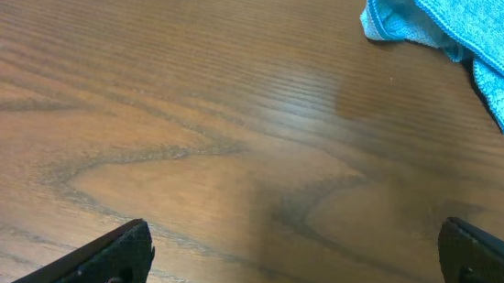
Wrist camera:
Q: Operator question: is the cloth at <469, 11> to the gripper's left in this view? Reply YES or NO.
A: NO
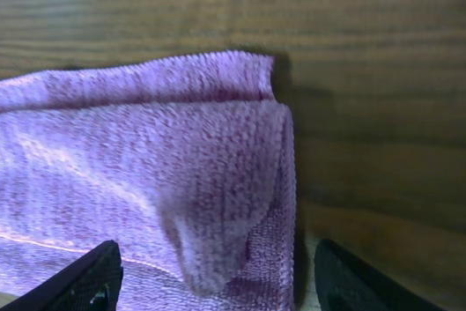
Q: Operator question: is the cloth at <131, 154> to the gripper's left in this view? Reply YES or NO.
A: YES
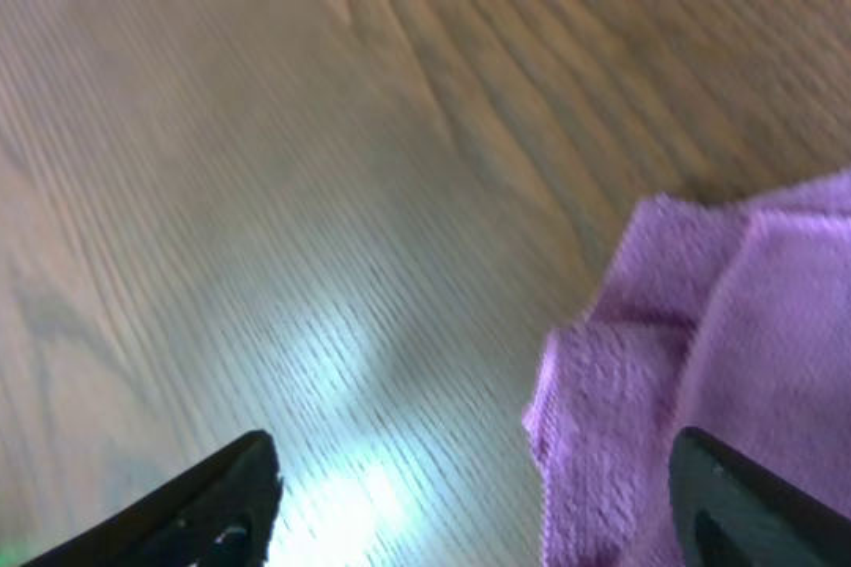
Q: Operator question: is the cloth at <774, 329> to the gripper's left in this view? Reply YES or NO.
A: NO
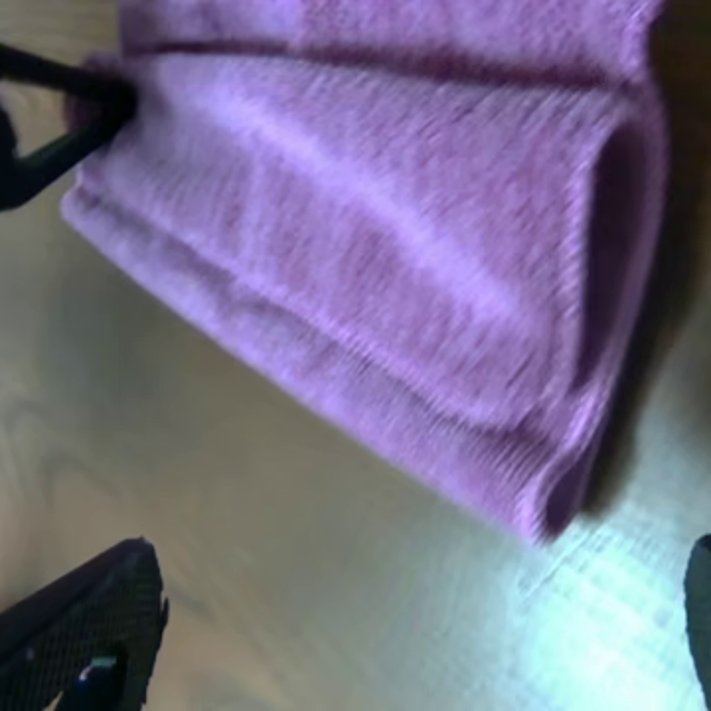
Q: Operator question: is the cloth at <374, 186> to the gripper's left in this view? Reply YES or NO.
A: YES
